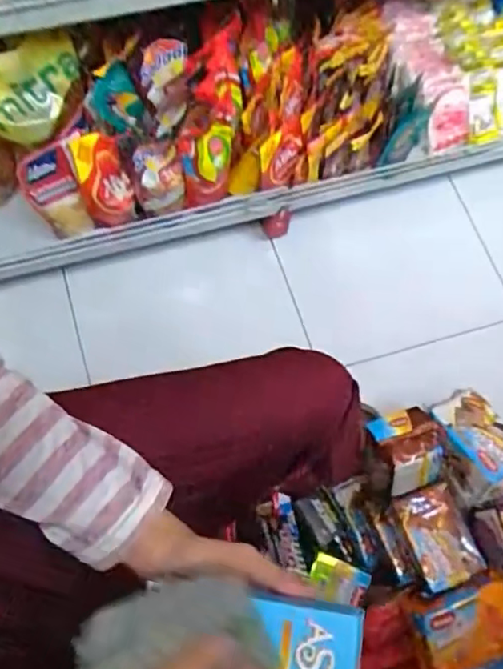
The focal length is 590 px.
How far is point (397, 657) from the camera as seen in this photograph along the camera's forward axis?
0.733 m

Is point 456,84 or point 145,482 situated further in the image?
point 456,84

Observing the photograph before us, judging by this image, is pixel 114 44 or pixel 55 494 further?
pixel 114 44

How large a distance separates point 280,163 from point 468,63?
402 millimetres

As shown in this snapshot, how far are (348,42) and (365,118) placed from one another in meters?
0.153

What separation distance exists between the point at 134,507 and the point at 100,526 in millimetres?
29

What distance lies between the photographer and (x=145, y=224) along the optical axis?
965mm

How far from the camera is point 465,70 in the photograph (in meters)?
1.089

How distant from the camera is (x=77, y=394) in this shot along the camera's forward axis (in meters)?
0.543

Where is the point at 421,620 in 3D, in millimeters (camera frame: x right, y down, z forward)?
(200, 337, 695)

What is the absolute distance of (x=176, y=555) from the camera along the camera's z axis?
0.423 metres

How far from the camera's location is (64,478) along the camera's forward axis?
1.470 ft

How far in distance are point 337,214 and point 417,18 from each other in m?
0.360

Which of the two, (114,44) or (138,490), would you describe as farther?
(114,44)

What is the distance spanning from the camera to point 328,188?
104.3 cm

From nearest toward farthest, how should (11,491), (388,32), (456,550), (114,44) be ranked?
1. (11,491)
2. (456,550)
3. (114,44)
4. (388,32)

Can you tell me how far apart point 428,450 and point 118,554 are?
446 mm

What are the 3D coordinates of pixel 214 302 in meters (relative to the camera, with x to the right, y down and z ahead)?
(-0.074, -0.063, 1.172)

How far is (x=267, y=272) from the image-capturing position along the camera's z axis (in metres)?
1.167

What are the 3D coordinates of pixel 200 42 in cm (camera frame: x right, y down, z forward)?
(-8.1, -46.2, 95.8)

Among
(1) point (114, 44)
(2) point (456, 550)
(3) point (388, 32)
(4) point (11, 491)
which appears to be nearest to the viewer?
(4) point (11, 491)

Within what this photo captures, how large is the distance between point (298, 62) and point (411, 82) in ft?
0.656

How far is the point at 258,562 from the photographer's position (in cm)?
41.0
